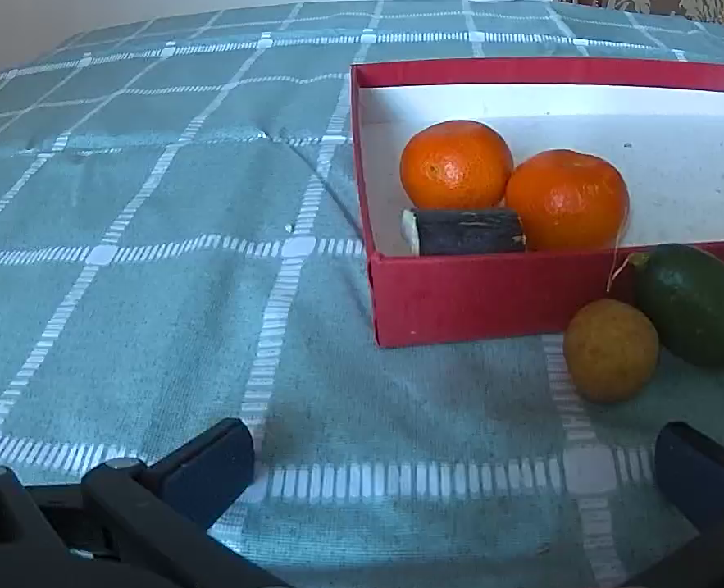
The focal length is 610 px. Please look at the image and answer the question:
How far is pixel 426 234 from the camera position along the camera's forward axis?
0.577ft

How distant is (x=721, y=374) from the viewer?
0.165 metres

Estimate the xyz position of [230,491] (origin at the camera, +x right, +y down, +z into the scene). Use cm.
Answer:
(-3.1, 4.6, 13.5)

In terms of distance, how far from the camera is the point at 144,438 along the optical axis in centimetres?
16.4

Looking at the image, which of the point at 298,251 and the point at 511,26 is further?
the point at 511,26

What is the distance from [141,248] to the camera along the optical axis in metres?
0.245

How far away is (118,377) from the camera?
18.5 centimetres

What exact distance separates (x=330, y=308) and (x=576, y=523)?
10.7 centimetres

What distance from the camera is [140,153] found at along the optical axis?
0.320 m

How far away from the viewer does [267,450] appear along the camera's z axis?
0.160 meters

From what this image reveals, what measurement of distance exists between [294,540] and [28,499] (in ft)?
0.233

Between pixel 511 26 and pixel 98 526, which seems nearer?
pixel 98 526

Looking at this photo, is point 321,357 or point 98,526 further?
point 321,357

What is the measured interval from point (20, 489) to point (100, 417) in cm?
8.8

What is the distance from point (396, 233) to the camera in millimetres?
233

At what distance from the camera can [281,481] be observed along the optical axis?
0.152m

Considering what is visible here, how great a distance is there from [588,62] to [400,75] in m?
0.109

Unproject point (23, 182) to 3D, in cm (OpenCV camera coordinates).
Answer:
(-19.6, -6.1, 30.7)

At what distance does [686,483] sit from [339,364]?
0.346ft

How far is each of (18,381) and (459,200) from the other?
0.170m

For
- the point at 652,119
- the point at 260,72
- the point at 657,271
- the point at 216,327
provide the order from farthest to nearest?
1. the point at 260,72
2. the point at 652,119
3. the point at 216,327
4. the point at 657,271

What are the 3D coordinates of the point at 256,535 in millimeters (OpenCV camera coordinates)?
(-27, 58, 139)

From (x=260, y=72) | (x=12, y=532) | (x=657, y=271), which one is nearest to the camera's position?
(x=12, y=532)
